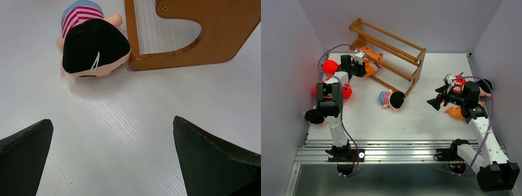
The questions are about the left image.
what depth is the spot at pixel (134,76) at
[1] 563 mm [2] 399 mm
2
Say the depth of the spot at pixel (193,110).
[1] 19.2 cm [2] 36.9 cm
2
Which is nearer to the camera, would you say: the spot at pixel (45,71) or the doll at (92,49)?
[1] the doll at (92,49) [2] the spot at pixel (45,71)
1
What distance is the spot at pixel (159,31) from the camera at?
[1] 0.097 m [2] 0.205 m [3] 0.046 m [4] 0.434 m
4
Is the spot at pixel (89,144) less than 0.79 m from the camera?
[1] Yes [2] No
1
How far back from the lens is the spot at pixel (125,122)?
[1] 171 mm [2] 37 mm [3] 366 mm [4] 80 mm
3
